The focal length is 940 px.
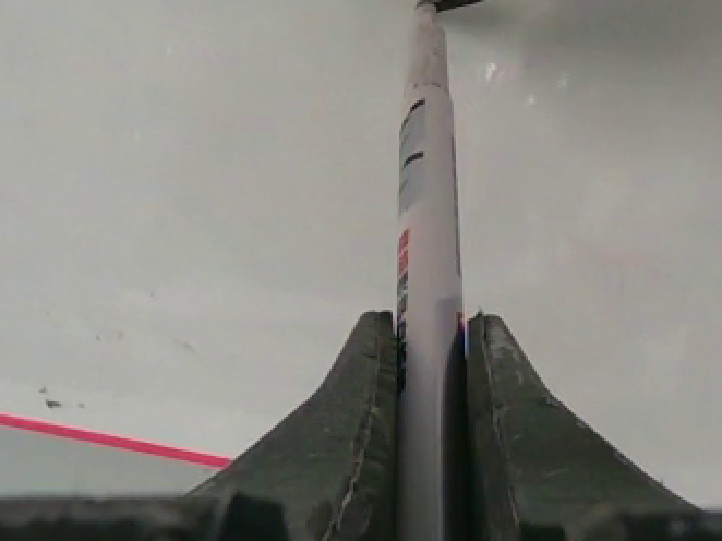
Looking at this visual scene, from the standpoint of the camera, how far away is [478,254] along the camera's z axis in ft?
0.775

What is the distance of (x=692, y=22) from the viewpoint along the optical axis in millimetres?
178

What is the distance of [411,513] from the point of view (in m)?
0.108

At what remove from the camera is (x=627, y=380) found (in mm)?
259

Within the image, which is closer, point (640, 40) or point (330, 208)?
point (640, 40)

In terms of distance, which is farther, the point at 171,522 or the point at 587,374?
the point at 587,374

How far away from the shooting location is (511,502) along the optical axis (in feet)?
0.251

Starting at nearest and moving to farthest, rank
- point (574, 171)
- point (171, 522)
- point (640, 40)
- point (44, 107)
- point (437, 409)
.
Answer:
point (171, 522)
point (437, 409)
point (640, 40)
point (574, 171)
point (44, 107)

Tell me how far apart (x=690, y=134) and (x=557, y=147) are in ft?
0.096

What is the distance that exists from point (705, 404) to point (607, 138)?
9.7cm

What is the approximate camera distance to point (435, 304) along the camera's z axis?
143 mm

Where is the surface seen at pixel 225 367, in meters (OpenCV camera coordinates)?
(-0.041, 0.030, 0.297)

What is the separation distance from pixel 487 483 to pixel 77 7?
163 mm

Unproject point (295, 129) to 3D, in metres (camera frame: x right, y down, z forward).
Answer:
(-0.015, -0.033, 0.222)

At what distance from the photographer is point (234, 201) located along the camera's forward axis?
24.4cm

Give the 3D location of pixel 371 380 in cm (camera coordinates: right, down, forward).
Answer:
(0.2, 1.3, 11.2)

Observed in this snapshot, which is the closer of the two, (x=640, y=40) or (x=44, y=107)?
(x=640, y=40)

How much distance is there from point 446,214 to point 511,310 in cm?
9.6

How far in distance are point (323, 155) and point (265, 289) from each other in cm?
5.5

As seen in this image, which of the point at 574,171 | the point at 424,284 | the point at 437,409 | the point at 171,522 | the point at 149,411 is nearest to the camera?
the point at 171,522

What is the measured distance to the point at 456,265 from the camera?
6.05 inches

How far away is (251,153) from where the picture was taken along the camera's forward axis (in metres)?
0.230

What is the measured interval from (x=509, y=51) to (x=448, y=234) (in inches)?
2.22
